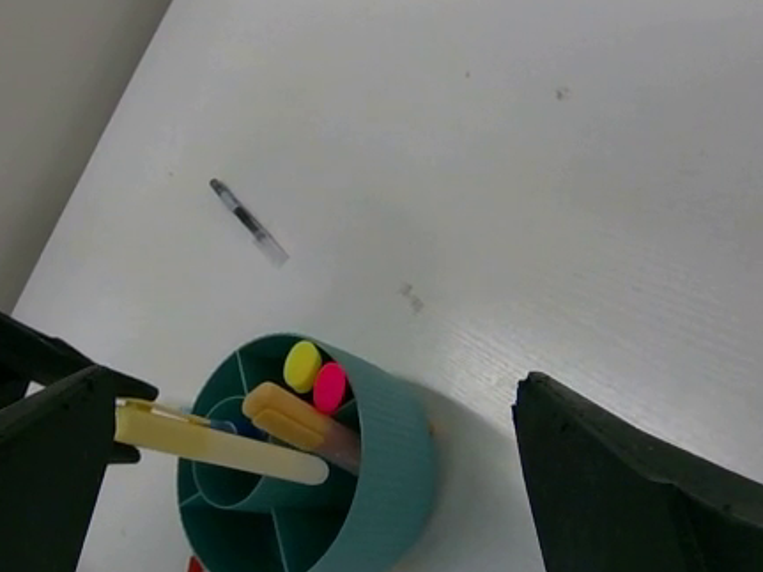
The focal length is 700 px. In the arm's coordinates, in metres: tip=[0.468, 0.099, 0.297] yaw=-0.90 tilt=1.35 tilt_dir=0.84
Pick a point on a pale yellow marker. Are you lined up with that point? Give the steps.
Pale yellow marker: pixel (149, 425)
Where the gripper would land if lowered straight down: (659, 515)
Offset right in the image ~ -0.134 m
Offset up in the image ~ 0.022 m
Image right, in the arm's axes = (cos(yaw), sin(yaw)) = (cos(-0.90), sin(-0.90)) = (0.622, -0.783)
Image up, in the arm's axes = (-sin(yaw), cos(yaw)) = (0.783, 0.622)
Move = offset right * image right + offset up * image up = -0.134 * (0.622, -0.783) + 0.022 * (0.783, 0.622) = (-0.066, 0.119) m
New position = tip + move = (0.468, 0.099) + (-0.066, 0.119) = (0.402, 0.218) m
Distance to move = sqrt((-0.066)**2 + 0.119**2) = 0.136 m
Lined up (within 0.02 m)? 0.136 >= 0.02, so no
